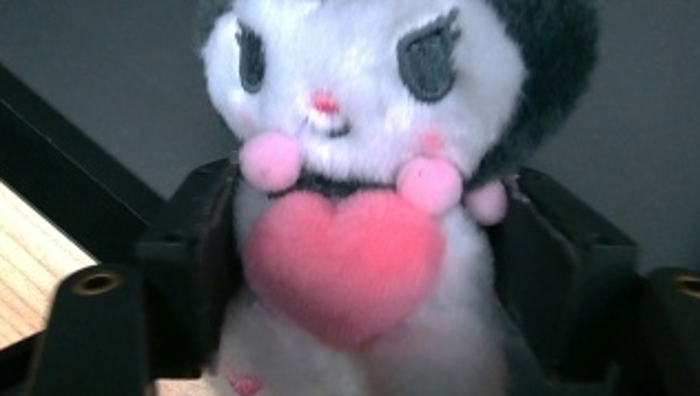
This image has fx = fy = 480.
Measured from the camera, the farther of the black oval tray at pixel (54,36) and the plush toy at pixel (353,89) is the black oval tray.
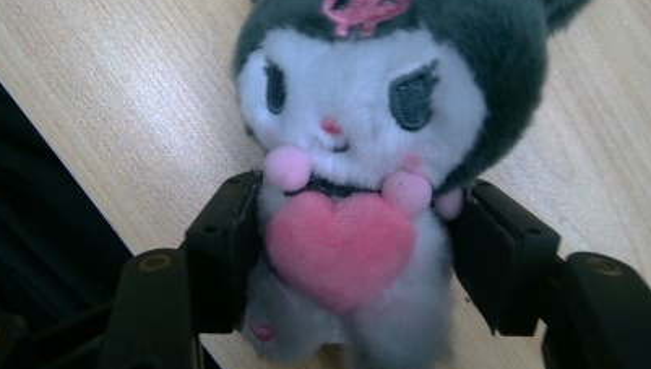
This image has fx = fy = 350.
Measured from the camera, the farther of point (0,202) and the plush keychain doll at pixel (362,153) is point (0,202).
